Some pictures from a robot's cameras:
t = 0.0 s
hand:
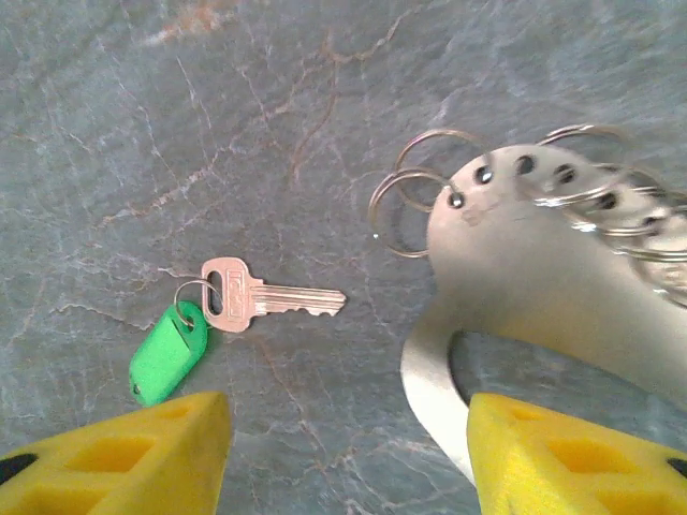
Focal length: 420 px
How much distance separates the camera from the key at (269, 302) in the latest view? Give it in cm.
13.2 centimeters.
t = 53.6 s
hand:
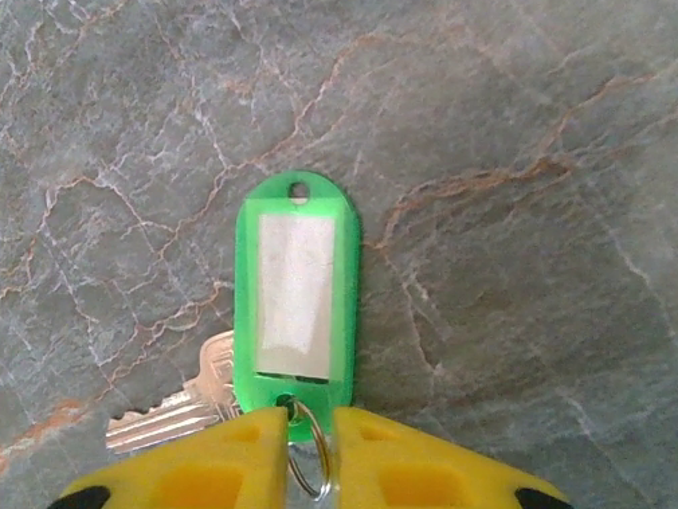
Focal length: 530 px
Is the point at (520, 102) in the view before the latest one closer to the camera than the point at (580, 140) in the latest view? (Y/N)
N.
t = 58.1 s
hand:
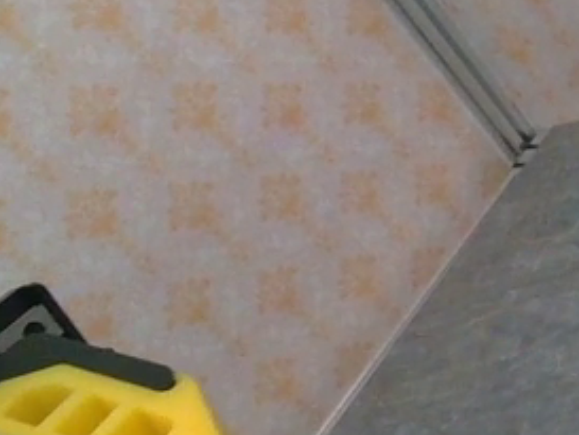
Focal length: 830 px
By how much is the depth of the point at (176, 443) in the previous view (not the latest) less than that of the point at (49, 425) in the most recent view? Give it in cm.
6.8 centimeters.
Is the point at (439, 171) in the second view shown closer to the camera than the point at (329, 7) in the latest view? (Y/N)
Y.
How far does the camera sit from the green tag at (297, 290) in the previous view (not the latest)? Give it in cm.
9.2 centimeters.
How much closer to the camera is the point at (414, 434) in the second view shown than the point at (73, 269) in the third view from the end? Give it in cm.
9.1 centimeters.
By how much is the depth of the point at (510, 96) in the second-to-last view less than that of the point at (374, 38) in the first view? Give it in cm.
3.2 centimeters.
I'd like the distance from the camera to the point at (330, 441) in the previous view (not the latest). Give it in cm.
9.4 centimeters.
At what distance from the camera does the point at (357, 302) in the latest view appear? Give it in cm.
89.8 centimeters.
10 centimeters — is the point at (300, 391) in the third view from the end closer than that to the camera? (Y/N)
N.
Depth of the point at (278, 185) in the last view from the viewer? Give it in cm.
86.3 centimeters.
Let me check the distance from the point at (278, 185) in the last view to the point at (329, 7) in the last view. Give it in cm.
19.7 centimeters.
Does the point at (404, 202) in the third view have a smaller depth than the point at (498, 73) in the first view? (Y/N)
N.
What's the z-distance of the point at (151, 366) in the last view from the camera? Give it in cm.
15.4 centimeters.
